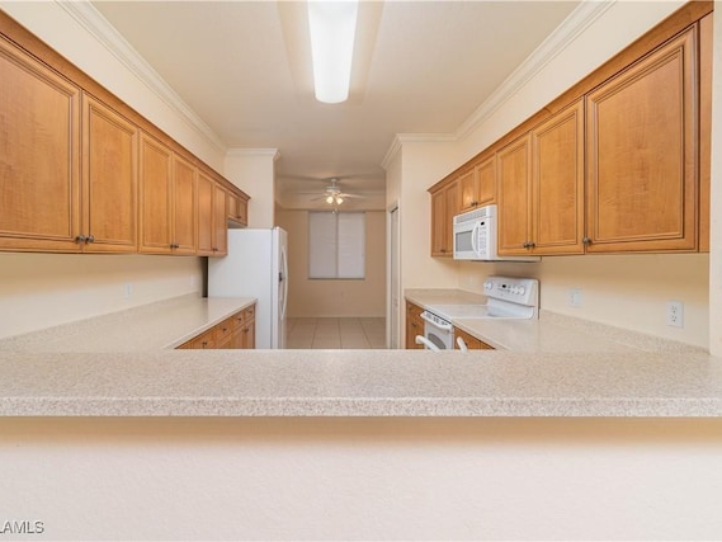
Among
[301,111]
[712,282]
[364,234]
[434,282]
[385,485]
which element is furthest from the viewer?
[364,234]

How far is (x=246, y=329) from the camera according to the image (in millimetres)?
3550

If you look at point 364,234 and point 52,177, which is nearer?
point 52,177

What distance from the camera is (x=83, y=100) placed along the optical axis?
164 centimetres

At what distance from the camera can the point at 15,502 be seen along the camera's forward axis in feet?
2.70

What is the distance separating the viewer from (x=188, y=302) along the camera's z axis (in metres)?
3.42

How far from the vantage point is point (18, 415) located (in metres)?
0.77

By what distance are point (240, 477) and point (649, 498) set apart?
918 millimetres

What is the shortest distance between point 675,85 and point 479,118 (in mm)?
2446

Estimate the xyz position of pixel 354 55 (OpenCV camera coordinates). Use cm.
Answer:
(-4, -151, 257)

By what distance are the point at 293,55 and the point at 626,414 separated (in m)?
2.74

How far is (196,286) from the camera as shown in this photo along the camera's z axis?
12.6 ft

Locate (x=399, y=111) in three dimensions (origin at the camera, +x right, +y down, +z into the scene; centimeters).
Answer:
(36, -152, 349)

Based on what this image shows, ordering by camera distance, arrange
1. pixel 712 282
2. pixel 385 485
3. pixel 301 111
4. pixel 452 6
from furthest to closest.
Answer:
pixel 301 111 → pixel 452 6 → pixel 712 282 → pixel 385 485

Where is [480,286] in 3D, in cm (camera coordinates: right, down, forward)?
(117, 15, 360)

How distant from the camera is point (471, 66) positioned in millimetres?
2710

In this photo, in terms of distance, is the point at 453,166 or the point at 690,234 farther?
the point at 453,166

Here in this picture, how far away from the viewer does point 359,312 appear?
315 inches

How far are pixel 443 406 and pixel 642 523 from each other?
0.56 m

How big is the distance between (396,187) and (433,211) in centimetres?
74

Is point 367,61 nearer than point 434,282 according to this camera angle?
Yes

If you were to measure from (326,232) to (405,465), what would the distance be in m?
7.27

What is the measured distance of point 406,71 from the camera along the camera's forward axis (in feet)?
9.08
